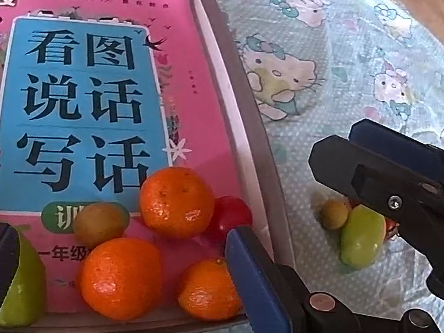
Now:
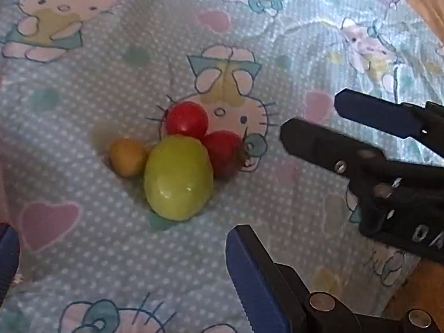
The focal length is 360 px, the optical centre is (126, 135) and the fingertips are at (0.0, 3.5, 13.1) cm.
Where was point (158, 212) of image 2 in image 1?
[345, 260]
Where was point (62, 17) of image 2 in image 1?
[277, 81]
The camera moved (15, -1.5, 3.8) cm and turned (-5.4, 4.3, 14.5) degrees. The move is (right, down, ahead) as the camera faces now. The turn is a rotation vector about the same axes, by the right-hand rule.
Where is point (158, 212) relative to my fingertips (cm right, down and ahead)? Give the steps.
Match in image 1: (345, 260)
Lens distortion: too large to triangulate
Depth ≈ 20.2 cm
Right of the camera = (x − centre x) × depth / focal length = (158 − 126) × 20.2 / 360 = 1.8 cm
Down from the camera = (y − centre y) × depth / focal length = (212 − 135) × 20.2 / 360 = 4.3 cm
Offset = (right, down, depth) − fingertips = (1.8, 4.3, 20.2) − (0.0, 3.5, 13.1) = (1.8, 0.8, 7.1) cm
Would the fingertips close on that exact spot? no
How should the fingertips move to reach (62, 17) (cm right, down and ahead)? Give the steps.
Match in image 1: (277, 81)
Lens distortion: too large to triangulate
Depth ≈ 27.9 cm
Right of the camera ≈ -5.2 cm
Down from the camera ≈ -9.7 cm
Offset = (right, down, depth) − fingertips = (-5.2, -9.7, 27.9) − (0.0, 3.5, 13.1) = (-5.2, -13.2, 14.8) cm
Would the fingertips close on that exact spot? no
